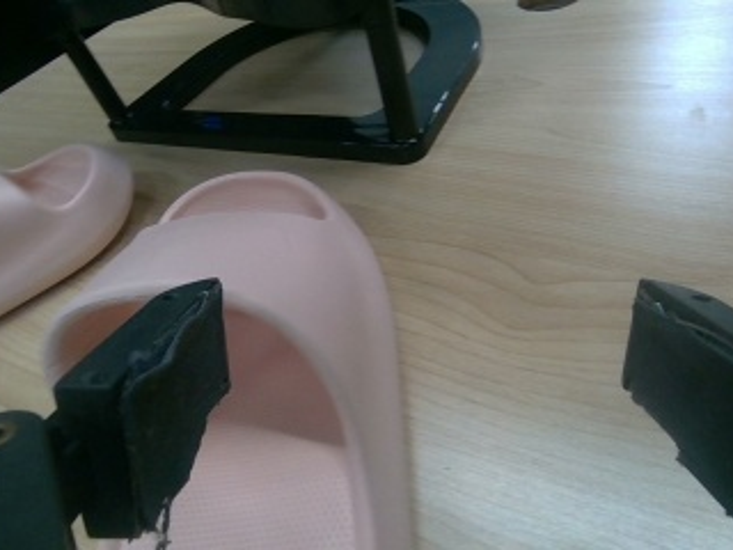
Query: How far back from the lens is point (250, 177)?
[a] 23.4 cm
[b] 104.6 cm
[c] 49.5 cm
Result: [a]
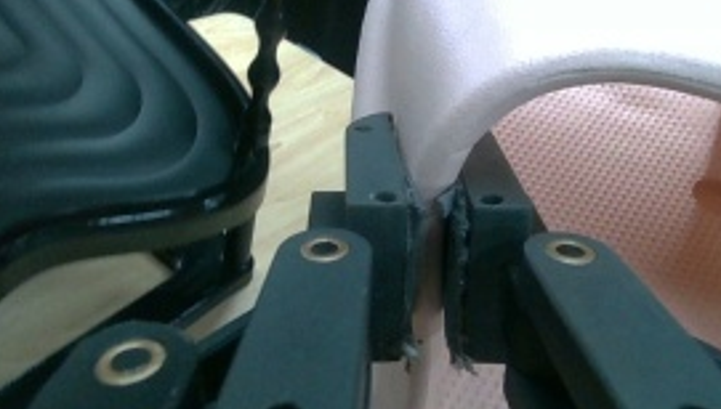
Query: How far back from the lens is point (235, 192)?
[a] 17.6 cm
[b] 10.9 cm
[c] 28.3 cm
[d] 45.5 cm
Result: [c]
